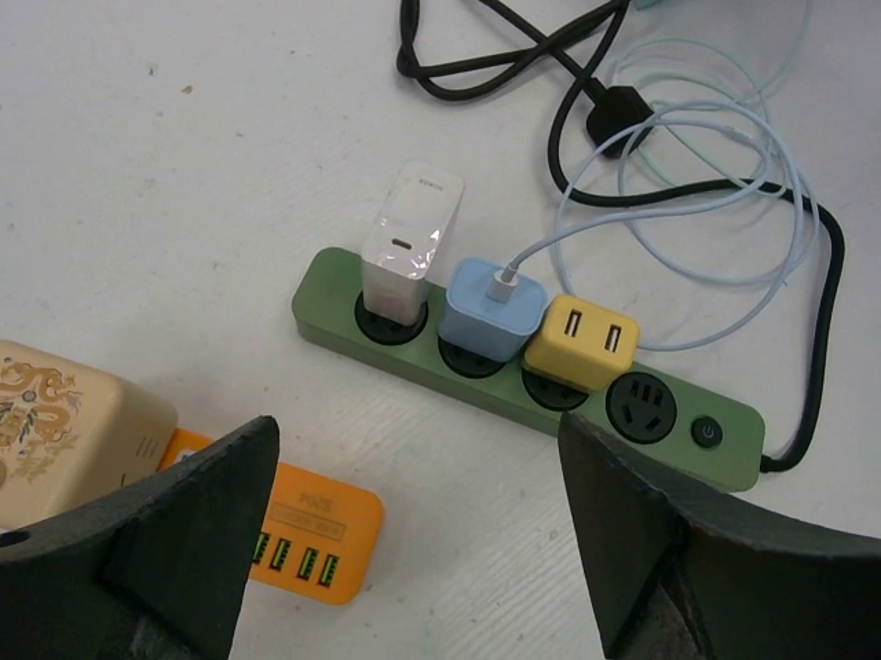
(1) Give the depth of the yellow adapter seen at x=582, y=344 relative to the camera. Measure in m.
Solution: Somewhere near 0.225 metres.
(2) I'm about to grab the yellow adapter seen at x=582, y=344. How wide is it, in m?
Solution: 0.041 metres wide.
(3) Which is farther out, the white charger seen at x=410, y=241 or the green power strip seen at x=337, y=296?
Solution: Looks like the green power strip.
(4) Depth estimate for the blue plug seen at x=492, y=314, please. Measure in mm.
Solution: About 228 millimetres.
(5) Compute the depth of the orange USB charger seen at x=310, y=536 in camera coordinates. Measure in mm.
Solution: The orange USB charger seen at x=310, y=536 sits about 230 millimetres away.
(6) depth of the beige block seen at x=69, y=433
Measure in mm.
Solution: It's about 178 millimetres away.
